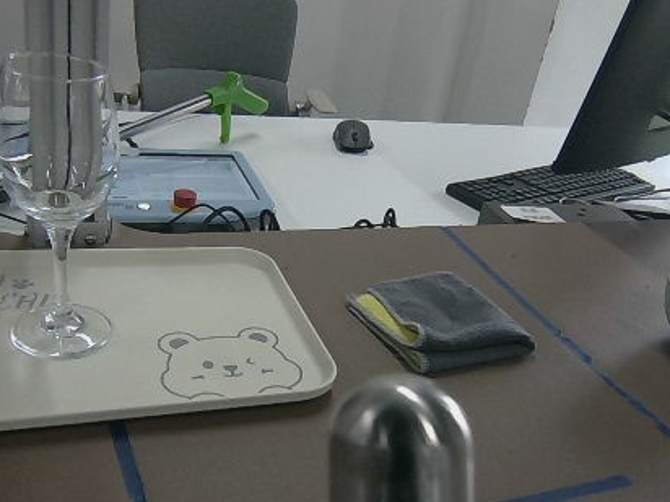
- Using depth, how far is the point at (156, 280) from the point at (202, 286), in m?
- 0.039 m.
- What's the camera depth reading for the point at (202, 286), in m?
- 0.650 m.
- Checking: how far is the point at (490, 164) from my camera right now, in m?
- 1.464 m.
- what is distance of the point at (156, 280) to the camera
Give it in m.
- 0.649 m.
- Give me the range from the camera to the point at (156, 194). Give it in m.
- 1.020 m.
